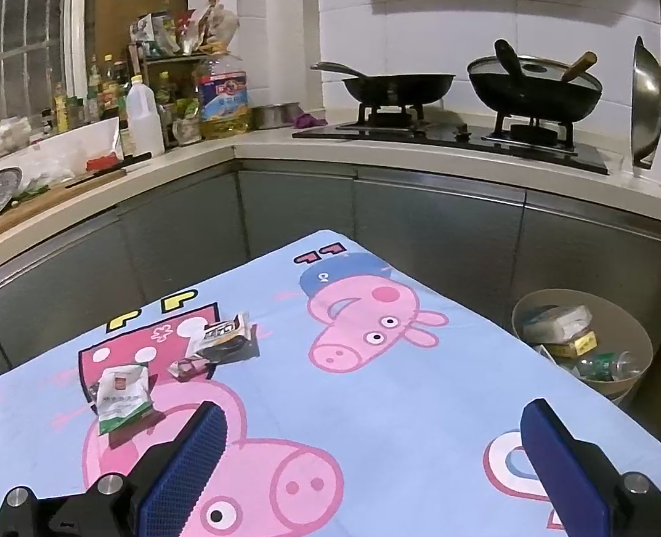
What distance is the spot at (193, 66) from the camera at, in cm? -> Around 118 centimetres
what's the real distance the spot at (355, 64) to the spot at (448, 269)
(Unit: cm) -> Around 90 centimetres
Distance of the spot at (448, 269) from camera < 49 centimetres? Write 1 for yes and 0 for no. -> 0
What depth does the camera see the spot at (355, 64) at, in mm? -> Around 1246 millimetres
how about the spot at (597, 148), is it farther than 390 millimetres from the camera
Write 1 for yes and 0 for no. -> 1
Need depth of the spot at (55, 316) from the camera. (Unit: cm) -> Around 65 centimetres
